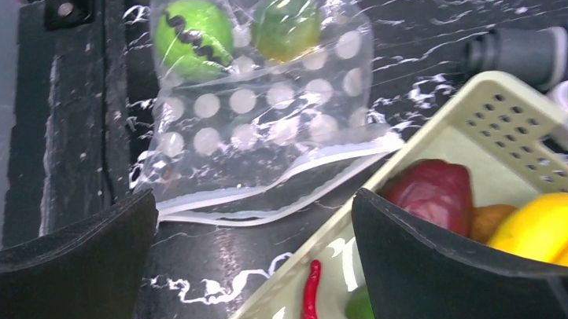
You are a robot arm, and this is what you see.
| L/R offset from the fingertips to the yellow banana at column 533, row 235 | Right: 19.2 centimeters. |
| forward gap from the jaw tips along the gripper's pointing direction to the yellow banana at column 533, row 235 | 1.7 centimeters. |
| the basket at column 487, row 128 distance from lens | 29.6 centimeters. |
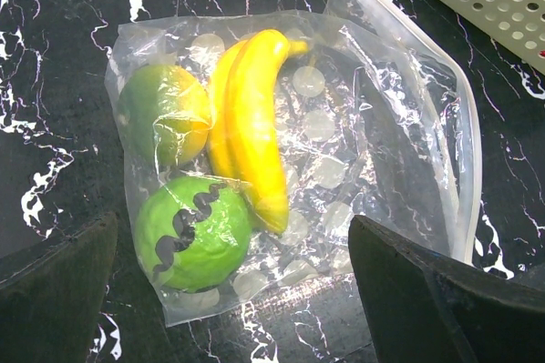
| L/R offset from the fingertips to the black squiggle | Left: 3.8 centimeters. |
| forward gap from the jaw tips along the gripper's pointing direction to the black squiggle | 4.1 centimeters. |
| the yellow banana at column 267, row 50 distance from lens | 28.7 centimeters. |
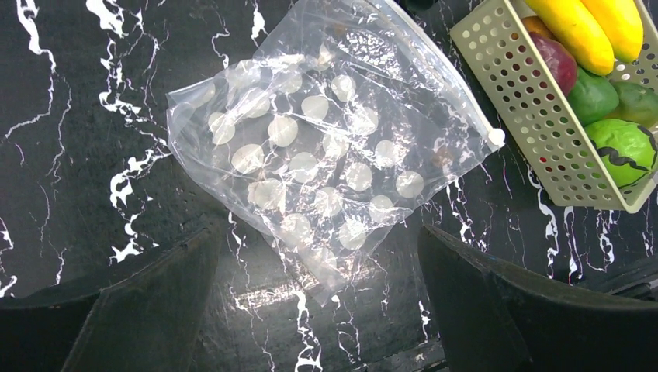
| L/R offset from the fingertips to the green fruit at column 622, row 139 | Right: 31.9 centimeters. |
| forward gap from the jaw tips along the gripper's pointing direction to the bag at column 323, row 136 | 17.1 centimeters. |
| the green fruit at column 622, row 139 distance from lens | 35.0 centimeters. |
